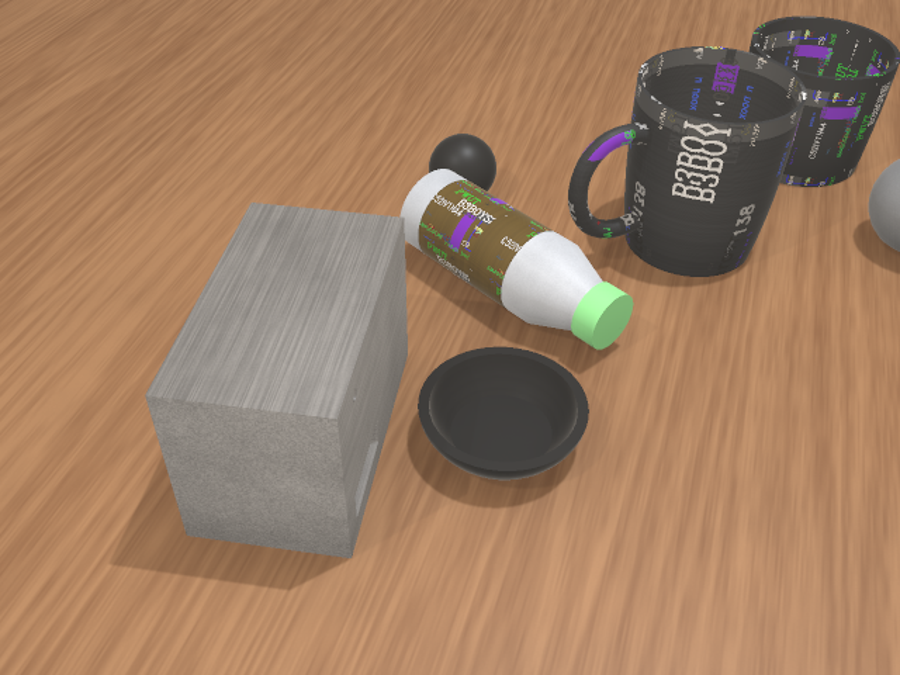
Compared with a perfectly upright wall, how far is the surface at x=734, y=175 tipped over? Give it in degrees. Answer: 1°
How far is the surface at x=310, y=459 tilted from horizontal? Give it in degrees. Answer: 90°
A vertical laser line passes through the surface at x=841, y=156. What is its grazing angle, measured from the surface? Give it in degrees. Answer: 4°
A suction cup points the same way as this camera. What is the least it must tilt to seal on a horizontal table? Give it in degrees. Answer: 48°
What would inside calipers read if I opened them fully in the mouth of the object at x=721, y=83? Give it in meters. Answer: 0.079 metres
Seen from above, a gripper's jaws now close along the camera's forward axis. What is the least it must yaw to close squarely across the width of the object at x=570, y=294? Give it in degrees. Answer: 47°
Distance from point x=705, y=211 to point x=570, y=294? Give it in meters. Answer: 0.090 metres
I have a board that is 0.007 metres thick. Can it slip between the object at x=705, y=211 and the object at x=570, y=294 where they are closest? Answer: yes
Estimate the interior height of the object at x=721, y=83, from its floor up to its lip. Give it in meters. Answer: 0.094 metres
